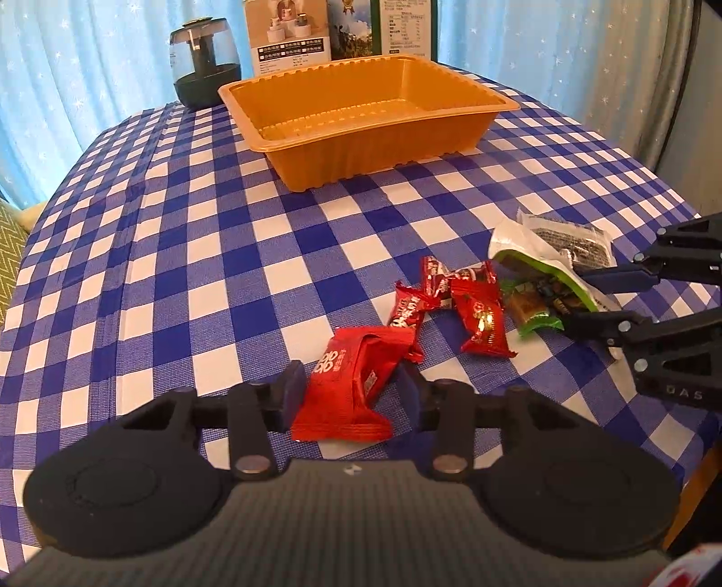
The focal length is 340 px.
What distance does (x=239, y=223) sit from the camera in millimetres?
263

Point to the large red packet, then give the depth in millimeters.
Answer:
[352, 389], 134 millimeters

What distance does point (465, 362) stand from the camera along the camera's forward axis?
0.573ft

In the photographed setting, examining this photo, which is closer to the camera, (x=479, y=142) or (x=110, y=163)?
(x=479, y=142)

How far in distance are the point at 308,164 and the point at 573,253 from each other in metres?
0.213

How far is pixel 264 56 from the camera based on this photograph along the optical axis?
45.1 centimetres

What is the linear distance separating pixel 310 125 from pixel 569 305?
1.134 ft

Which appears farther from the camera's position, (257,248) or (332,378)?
(257,248)

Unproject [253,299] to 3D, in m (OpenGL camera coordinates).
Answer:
(-0.064, -0.009, -0.211)

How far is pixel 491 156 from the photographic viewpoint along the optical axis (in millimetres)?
328

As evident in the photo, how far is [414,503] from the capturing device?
0.049 meters

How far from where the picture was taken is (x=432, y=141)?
297mm

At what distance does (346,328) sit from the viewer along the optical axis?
16.0 cm

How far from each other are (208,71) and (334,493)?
2.118 feet

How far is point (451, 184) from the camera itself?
0.290m

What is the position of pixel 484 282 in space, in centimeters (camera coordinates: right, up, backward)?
(7.8, 0.2, -18.9)

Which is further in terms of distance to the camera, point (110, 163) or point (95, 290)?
point (110, 163)

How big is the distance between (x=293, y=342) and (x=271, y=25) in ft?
1.691
